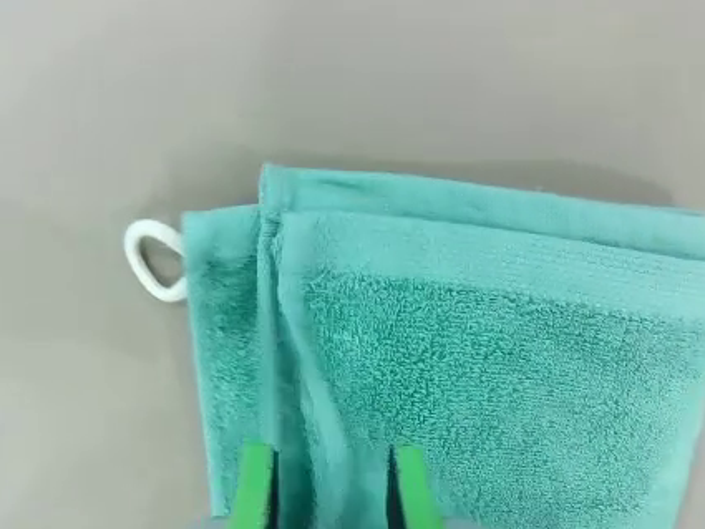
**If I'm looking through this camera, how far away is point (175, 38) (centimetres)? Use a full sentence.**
The distance between the lens and point (175, 38) is 18.3 cm.

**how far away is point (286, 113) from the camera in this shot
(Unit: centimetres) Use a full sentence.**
Point (286, 113) appears at a camera distance of 18.8 cm.

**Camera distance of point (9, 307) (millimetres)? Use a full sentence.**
From where the picture was taken, point (9, 307) is about 200 mm away.

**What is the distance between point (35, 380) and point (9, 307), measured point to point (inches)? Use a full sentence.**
Measured point to point, point (35, 380) and point (9, 307) are 1.2 in apart.

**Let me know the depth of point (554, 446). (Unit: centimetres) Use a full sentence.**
Point (554, 446) has a depth from the camera of 17.4 cm.

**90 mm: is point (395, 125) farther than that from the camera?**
Yes.

